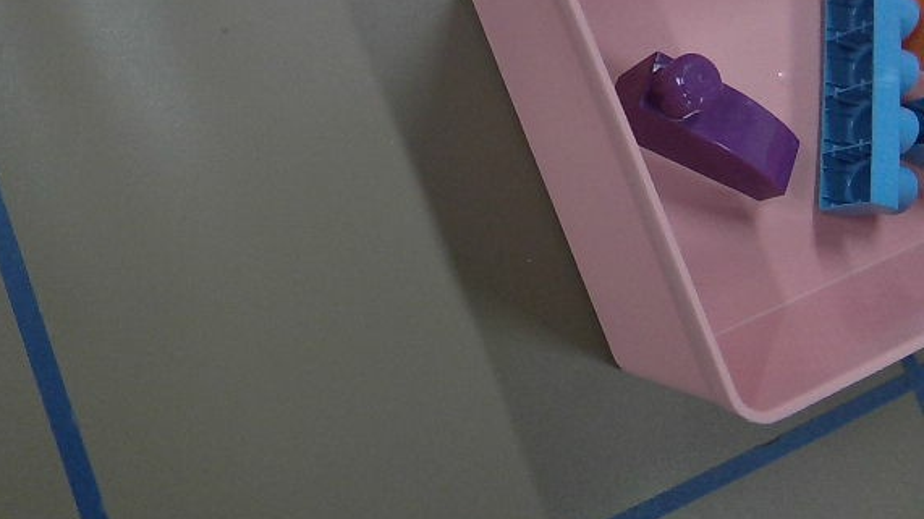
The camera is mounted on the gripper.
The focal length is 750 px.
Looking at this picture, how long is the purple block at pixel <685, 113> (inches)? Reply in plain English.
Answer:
Measured along its longest side, the purple block at pixel <685, 113> is about 3.8 in.
